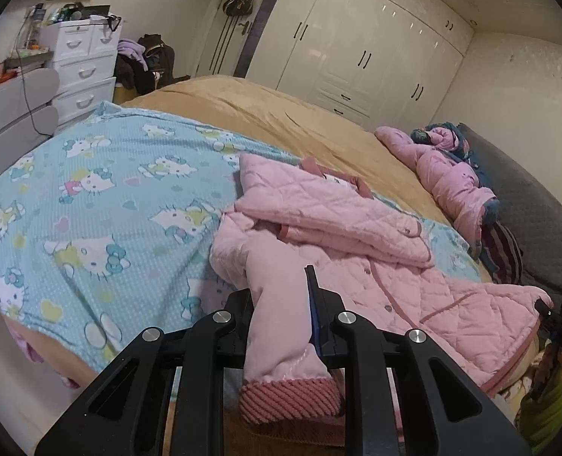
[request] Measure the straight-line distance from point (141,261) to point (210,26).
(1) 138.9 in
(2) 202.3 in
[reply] 1
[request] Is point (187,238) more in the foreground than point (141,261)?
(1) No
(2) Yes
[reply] 1
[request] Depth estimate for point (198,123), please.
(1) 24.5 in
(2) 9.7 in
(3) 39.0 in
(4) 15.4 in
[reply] 1
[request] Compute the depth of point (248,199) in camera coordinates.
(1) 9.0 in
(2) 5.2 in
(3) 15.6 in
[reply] 3
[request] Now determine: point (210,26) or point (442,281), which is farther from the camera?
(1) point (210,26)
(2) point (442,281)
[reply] 1
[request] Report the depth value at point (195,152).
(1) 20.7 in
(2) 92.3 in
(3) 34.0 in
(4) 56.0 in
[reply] 1
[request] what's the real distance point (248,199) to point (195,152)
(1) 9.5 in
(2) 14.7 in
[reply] 1
